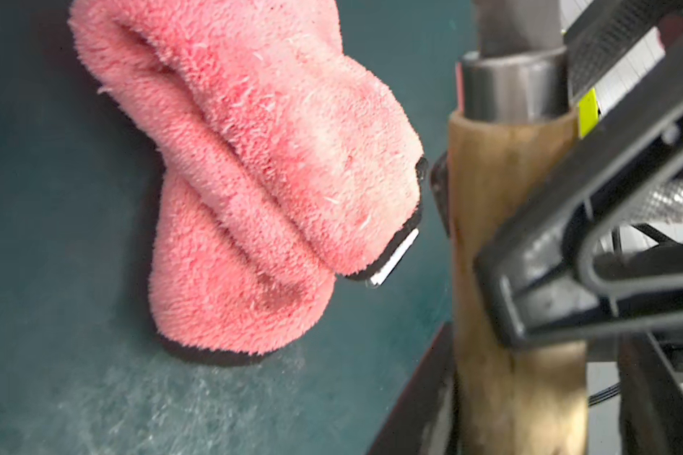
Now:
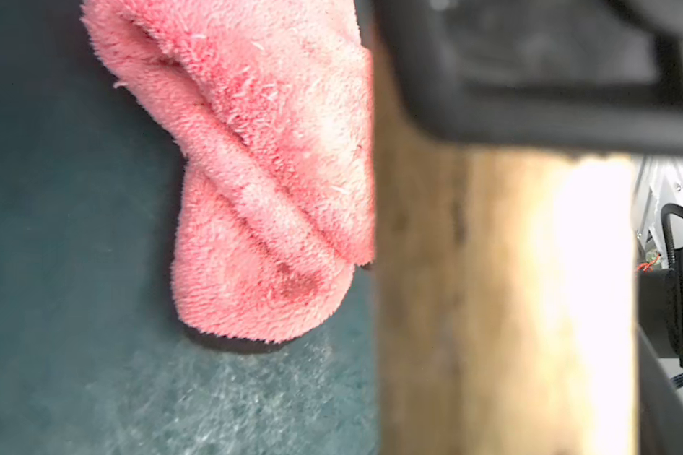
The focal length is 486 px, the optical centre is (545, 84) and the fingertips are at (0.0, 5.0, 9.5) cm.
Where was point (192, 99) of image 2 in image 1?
[183, 107]
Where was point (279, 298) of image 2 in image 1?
[262, 309]
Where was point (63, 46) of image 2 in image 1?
[42, 48]
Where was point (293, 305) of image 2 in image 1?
[276, 316]
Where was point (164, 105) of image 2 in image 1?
[153, 113]
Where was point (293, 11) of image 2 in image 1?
[288, 22]
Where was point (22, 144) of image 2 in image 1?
out of view
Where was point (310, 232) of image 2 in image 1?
[296, 243]
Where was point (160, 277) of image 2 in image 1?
[137, 289]
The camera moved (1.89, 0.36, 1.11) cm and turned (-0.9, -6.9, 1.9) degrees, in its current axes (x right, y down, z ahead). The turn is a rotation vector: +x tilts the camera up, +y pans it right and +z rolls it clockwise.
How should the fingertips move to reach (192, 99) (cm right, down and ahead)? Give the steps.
Same point in image 1: (183, 107)
Lens distortion: small
With the camera's turn undone = (183, 107) rotated by (0.9, 6.9, -1.9) degrees = (268, 108)
Shift in x = 268 − 192 = 76 px
Pixels from centre = 268 − 545 = -277 px
Depth = (focal length × move right − pixels from centre × move ahead) ÷ shift = (486 × 1.89 − (-277) × 1.11) ÷ 76 = (918.54 − (-307.47)) ÷ 76 = 1226.01 ÷ 76 = 16.1 cm
Right of the camera = (x − centre x) × depth ÷ focal length = (192 − 545) × 16.1 ÷ 486 = -11.7 cm
Down from the camera = (y − centre y) × depth ÷ focal length = (99 − 84) × 16.1 ÷ 486 = 0.5 cm
From the fingertips = (right, down, depth) − fingertips = (-11.7, 0.5, 16.1) − (0.0, 5.0, 9.5) = (-11.7, -4.5, 6.6) cm
Would closing now pinch that exact spot? no
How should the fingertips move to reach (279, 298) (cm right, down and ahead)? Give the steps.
Same point in image 1: (262, 309)
Lens distortion: small
With the camera's turn undone = (262, 309) rotated by (0.9, 6.9, -1.9) degrees = (344, 295)
Shift in x = 344 − 279 = 65 px
Pixels from centre = 344 − 545 = -201 px
Depth = (focal length × move right − pixels from centre × move ahead) ÷ shift = (486 × 1.89 − (-201) × 1.11) ÷ 65 = (918.54 − (-223.11)) ÷ 65 = 1141.65 ÷ 65 = 17.6 cm
Right of the camera ≈ -9.7 cm
Down from the camera ≈ 7.2 cm
From the fingertips = (right, down, depth) − fingertips = (-9.7, 7.2, 17.6) − (0.0, 5.0, 9.5) = (-9.7, 2.2, 8.1) cm
Would closing now pinch that exact spot? no
